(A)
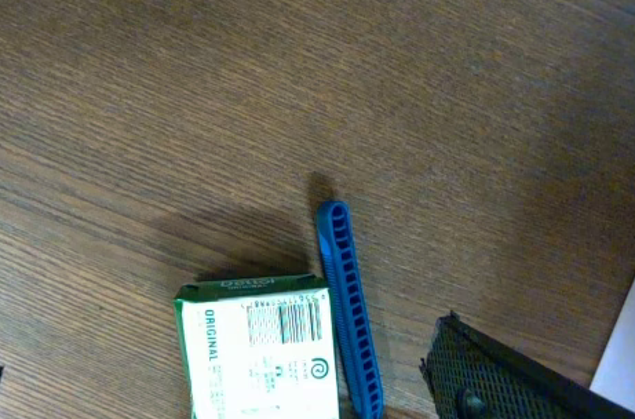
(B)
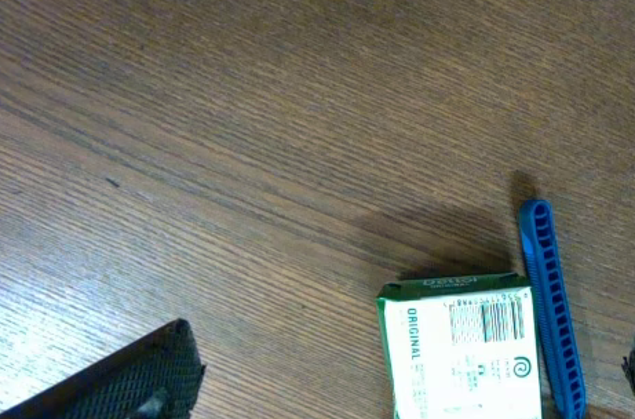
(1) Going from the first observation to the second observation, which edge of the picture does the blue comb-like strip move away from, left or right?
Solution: left
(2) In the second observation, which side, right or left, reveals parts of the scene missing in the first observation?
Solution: left
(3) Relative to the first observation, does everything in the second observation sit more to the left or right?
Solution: right
